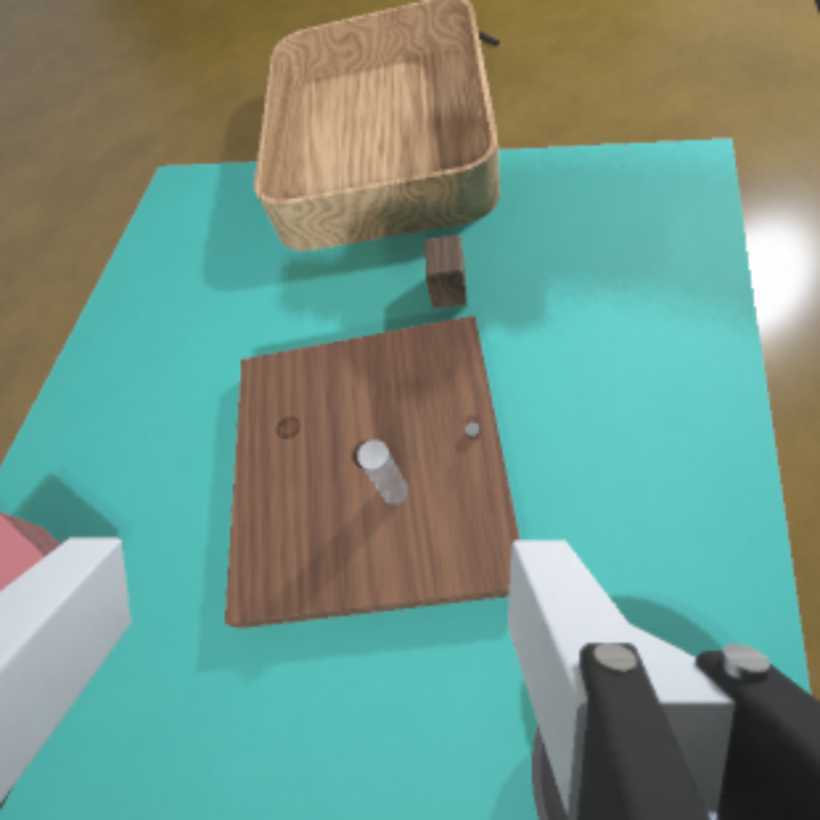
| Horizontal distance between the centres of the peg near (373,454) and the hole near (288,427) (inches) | 2.6 |
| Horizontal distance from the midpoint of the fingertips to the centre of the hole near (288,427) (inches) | 4.9 |
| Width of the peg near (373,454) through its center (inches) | 0.5 |
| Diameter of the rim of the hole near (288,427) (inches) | 0.5 |
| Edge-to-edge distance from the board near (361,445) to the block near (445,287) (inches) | 0.7 |
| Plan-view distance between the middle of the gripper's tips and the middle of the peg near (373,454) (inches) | 2.7 |
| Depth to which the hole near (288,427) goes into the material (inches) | 0.2 |
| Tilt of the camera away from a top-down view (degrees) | 29 |
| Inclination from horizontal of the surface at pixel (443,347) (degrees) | 0 |
